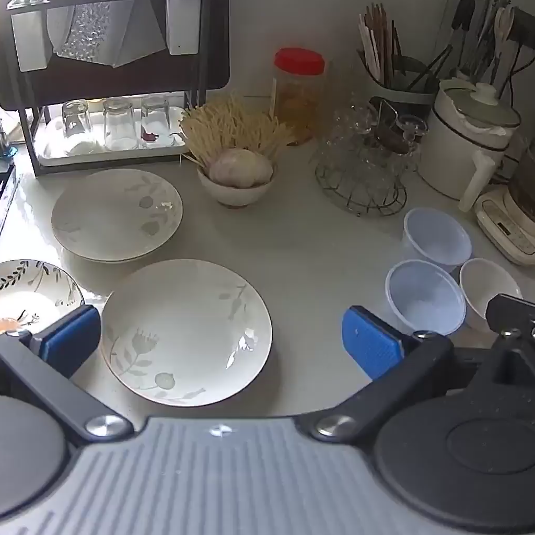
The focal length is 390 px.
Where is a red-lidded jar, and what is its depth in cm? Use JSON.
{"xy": [300, 68], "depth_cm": 65.3}
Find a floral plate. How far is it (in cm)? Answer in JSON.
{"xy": [12, 295], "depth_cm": 44.6}
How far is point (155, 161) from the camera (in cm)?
66.5
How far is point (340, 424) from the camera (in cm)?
6.0
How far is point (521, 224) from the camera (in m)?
0.569
